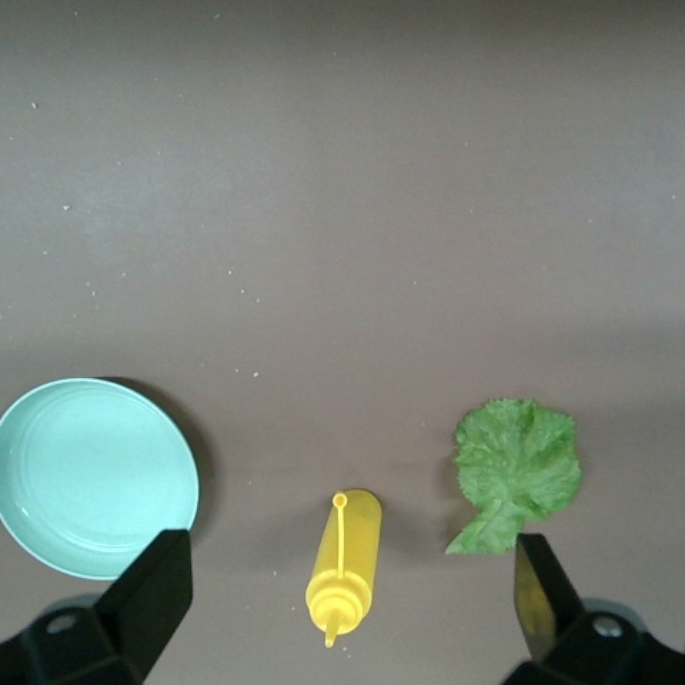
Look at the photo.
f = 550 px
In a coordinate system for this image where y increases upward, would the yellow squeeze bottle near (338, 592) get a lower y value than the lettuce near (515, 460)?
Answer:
yes
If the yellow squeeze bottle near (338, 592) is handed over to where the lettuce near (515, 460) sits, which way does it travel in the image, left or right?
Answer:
right
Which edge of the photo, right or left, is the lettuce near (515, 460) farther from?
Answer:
left
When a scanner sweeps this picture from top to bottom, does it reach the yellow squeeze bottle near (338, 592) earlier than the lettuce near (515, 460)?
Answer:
no
